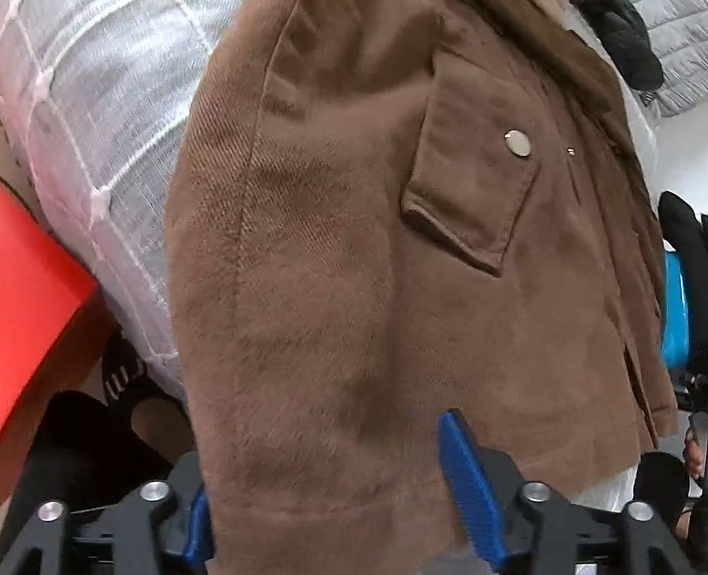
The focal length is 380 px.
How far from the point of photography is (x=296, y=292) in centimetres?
8.9

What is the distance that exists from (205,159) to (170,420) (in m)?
0.380

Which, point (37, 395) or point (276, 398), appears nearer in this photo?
point (276, 398)

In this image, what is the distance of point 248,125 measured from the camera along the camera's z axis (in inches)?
3.49

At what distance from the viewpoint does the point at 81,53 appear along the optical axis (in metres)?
0.089

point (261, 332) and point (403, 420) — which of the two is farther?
point (403, 420)

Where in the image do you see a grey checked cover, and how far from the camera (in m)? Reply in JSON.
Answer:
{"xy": [111, 61], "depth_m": 0.093}

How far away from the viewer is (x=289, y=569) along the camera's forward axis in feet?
0.242

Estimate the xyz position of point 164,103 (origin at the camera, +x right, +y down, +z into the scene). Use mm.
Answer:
(-59, -60, 99)

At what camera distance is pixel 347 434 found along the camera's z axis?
3.57 inches

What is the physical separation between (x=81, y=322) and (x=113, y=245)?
11.3 centimetres

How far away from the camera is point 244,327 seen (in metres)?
0.081

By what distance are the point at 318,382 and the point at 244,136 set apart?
0.064 metres

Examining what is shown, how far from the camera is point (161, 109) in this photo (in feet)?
0.326

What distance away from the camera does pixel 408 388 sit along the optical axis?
0.390ft

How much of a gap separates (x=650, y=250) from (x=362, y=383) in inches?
18.56

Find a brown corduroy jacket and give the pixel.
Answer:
[468,122]

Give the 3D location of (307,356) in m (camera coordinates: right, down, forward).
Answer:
(-0.011, 0.016, 0.087)

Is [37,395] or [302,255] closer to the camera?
[302,255]
